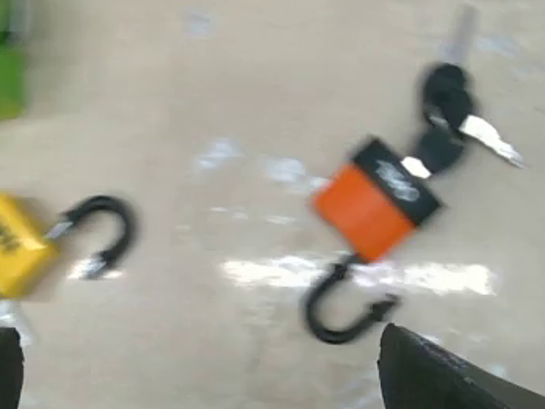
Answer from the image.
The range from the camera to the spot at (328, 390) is 29.3 cm.
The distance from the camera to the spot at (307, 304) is 29.5 cm.
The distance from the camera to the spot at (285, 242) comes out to 30.6 cm.
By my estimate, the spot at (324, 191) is 29.1 cm from the camera.
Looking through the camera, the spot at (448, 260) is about 29.9 cm away.
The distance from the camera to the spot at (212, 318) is 30.3 cm.
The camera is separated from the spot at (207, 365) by 29.9 cm.
